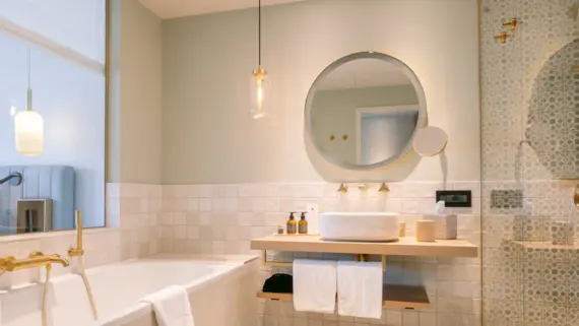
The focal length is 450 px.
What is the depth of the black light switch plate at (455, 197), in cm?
274.6
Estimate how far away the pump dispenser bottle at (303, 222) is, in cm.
287.7
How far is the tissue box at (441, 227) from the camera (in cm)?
252.1
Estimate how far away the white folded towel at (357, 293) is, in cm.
247.1
